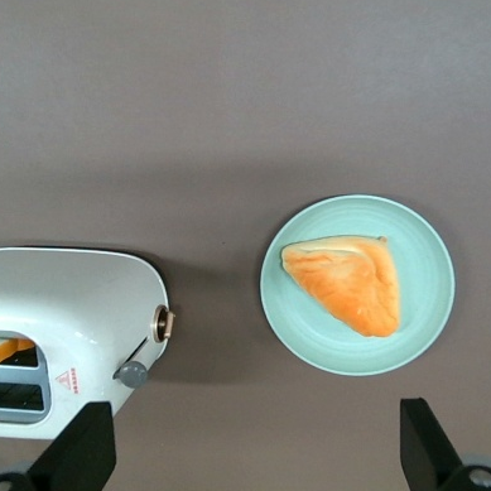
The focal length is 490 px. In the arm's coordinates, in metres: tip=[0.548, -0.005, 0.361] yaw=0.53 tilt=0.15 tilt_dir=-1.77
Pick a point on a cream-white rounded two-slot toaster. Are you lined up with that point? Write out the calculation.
Cream-white rounded two-slot toaster: at (91, 307)
Going straight down, the gripper lands at: (319, 196)
Gap right in the picture ≈ -0.187 m
Gap up in the picture ≈ -0.070 m
Picture right, in the arm's axes = (cos(yaw), sin(yaw)) = (cos(0.53), sin(0.53)) = (0.863, 0.506)
Picture up, in the arm's axes = (-sin(yaw), cos(yaw)) = (-0.506, 0.863)
Move = gap right × picture right + gap up × picture up = -0.187 × (0.863, 0.506) + (-0.070) × (-0.506, 0.863) = (-0.126, -0.155) m
Target = tip + move = (0.548, -0.005) + (-0.126, -0.155) = (0.422, -0.160) m
Length of the move = √((-0.126)² + (-0.155)²) = 0.200 m
Lined up (within 0.02 m)? 0.200 ≥ 0.02, so no
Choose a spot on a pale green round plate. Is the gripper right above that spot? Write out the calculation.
Pale green round plate: at (318, 338)
Going straight down, the gripper lands at: (319, 196)
Gap right in the picture ≈ -0.001 m
Gap up in the picture ≈ -0.157 m
Picture right, in the arm's axes = (cos(yaw), sin(yaw)) = (cos(0.53), sin(0.53)) = (0.863, 0.506)
Picture up, in the arm's axes = (-sin(yaw), cos(yaw)) = (-0.506, 0.863)
Move = gap right × picture right + gap up × picture up = -0.001 × (0.863, 0.506) + (-0.157) × (-0.506, 0.863) = (0.079, -0.136) m
Target = tip + move = (0.548, -0.005) + (0.079, -0.136) = (0.627, -0.141) m
Length of the move = √(0.079² + (-0.136)²) = 0.157 m
Lined up (within 0.02 m)? 0.157 ≥ 0.02, so no
